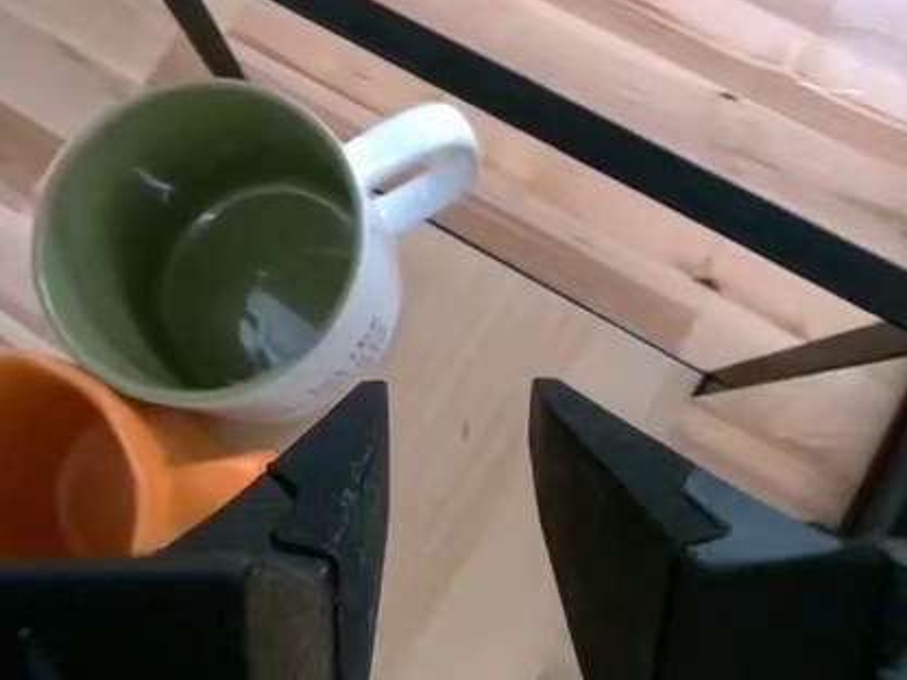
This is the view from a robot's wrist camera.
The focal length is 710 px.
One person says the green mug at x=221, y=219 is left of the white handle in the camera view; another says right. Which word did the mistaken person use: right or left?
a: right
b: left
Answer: a: right
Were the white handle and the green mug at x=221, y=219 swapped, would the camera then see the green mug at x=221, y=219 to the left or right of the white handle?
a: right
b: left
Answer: a: right
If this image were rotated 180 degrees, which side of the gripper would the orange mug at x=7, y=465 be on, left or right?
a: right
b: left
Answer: a: right
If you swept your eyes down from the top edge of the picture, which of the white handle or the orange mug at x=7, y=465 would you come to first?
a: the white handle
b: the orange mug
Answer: a: the white handle
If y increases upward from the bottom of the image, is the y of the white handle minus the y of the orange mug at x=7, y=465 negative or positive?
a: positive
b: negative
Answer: a: positive
